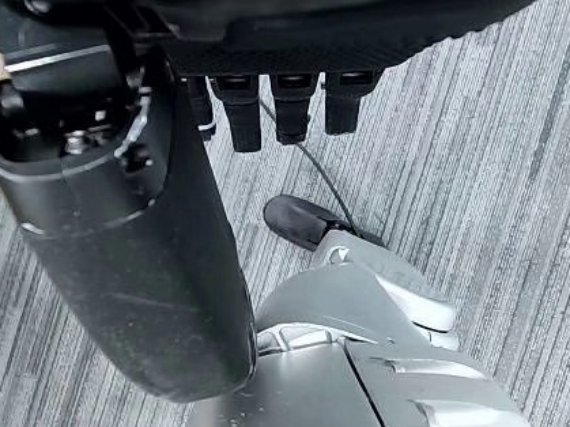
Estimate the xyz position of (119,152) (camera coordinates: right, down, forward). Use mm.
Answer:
(-24, -9, 58)

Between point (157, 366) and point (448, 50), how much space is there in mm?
578

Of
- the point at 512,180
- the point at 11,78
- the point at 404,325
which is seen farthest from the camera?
the point at 512,180

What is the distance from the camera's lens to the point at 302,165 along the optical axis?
0.582 meters

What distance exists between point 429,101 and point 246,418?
1.677 ft

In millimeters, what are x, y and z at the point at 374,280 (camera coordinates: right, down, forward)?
(54, 40, 256)

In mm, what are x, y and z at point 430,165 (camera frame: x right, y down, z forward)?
(191, -65, 555)

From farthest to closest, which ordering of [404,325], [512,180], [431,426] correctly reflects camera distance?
[512,180] > [404,325] > [431,426]

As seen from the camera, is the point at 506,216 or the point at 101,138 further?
the point at 506,216

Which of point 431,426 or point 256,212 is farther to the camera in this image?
point 256,212

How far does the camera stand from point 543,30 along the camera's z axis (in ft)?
1.755

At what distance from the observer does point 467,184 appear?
1.800 feet

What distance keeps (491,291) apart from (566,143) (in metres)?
0.206

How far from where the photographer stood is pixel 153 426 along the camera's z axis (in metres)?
0.620

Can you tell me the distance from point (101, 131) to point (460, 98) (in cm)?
57.1

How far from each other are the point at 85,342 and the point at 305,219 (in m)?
0.392

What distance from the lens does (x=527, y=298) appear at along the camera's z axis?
540 millimetres

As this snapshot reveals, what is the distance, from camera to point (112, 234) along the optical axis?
6.5cm

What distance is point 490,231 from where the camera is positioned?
54.5cm

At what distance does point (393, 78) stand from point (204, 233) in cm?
54.6

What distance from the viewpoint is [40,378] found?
0.632 metres

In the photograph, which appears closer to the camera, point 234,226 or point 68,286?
point 68,286

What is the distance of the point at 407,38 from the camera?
6.3 centimetres
